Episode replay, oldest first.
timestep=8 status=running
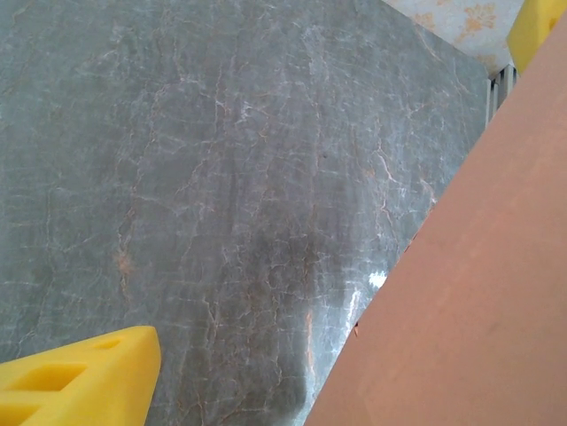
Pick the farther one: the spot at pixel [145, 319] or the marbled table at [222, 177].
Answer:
The farther one is the marbled table at [222, 177].
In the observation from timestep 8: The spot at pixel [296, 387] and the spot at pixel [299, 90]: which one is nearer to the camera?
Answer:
Closer: the spot at pixel [296, 387]
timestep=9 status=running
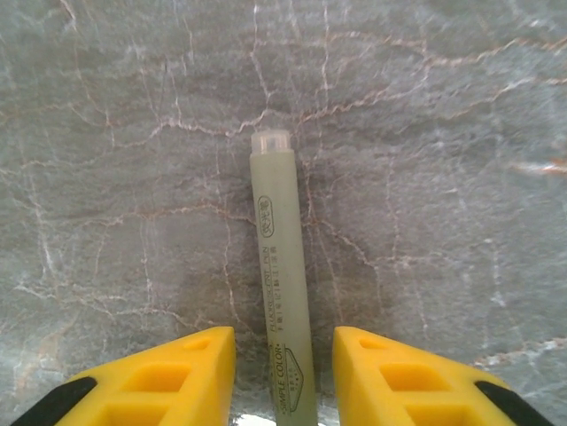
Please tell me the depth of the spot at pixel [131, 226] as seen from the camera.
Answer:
It's roughly 0.096 m from the lens.
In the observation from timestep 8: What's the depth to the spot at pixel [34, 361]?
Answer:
Somewhere near 0.071 m.
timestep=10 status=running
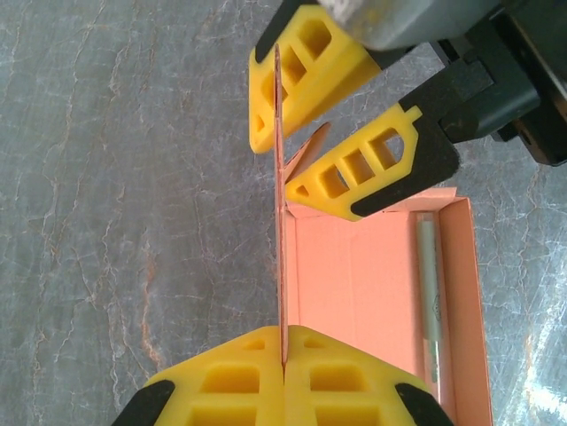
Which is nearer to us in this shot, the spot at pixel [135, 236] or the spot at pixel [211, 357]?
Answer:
That's the spot at pixel [211, 357].
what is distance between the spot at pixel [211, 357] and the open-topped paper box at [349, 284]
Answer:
The distance is about 0.179 m.
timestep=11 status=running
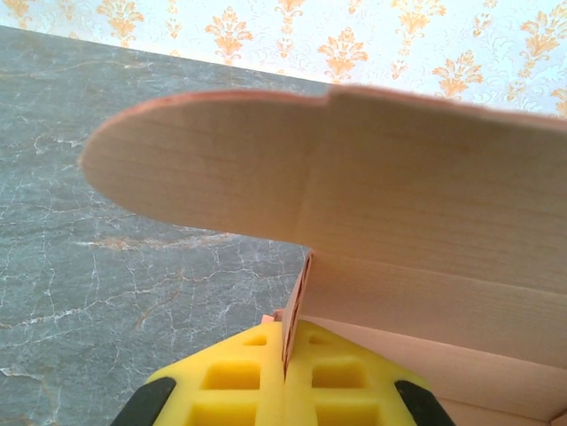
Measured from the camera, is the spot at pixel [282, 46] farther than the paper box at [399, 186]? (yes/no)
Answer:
Yes.
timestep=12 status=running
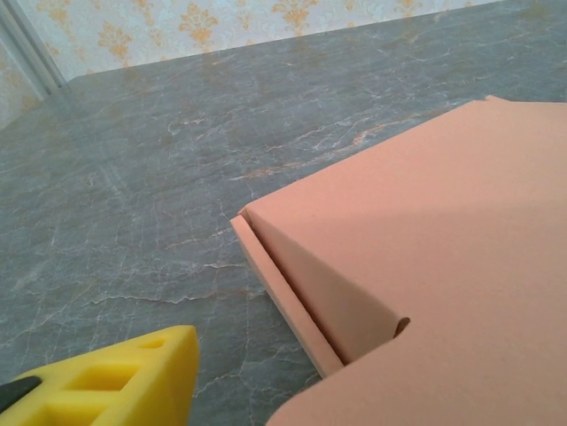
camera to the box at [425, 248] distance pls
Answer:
Depth: 0.115 m.
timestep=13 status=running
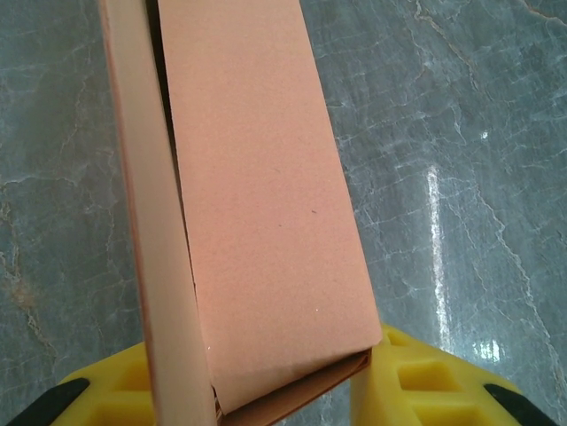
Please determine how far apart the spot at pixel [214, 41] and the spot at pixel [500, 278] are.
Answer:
It comes to 0.182 m.
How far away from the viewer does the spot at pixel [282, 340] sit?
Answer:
Looks like 0.072 m.
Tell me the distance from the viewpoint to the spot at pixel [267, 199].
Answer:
0.078 m.
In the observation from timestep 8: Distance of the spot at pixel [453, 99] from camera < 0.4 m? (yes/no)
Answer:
No.
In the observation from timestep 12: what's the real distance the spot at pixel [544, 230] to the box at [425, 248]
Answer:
Approximately 0.038 m.
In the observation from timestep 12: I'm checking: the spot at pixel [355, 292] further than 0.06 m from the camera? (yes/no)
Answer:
Yes.
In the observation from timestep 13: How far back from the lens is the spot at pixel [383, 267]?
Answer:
That's 0.183 m.
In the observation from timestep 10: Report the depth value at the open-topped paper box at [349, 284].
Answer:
The open-topped paper box at [349, 284] sits about 0.239 m away.
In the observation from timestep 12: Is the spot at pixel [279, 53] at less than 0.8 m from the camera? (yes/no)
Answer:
Yes.
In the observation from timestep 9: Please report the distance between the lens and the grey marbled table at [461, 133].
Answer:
Approximately 0.094 m.
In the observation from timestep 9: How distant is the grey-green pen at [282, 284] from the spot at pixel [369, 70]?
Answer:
0.061 m or so.
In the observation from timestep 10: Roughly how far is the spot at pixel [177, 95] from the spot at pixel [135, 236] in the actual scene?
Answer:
approx 0.118 m
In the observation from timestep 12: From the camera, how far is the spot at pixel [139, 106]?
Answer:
0.405 m or so.
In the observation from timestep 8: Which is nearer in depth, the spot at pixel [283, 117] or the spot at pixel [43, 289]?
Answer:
The spot at pixel [43, 289] sits closer.
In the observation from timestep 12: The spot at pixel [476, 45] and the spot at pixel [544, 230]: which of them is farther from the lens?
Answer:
the spot at pixel [476, 45]
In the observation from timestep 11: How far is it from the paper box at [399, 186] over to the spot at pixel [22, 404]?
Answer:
My estimate is 0.187 m.
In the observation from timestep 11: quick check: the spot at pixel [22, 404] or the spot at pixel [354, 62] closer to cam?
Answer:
I'd say the spot at pixel [22, 404].
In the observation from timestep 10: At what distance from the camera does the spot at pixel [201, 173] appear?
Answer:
0.271 m, roughly.
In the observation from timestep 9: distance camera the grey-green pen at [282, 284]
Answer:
Somewhere near 0.086 m.
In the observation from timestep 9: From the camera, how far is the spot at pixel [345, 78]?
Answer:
Around 0.094 m.
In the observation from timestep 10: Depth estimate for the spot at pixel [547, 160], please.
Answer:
It's 0.104 m away.
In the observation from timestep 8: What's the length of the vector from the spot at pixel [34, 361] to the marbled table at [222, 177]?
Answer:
About 0.284 m apart.
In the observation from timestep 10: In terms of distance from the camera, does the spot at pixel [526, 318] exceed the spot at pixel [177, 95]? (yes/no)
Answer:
No.
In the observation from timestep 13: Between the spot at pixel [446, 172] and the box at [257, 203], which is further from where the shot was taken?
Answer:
The spot at pixel [446, 172] is further.
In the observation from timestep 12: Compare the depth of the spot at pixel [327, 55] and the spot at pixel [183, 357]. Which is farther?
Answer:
It would be the spot at pixel [327, 55].
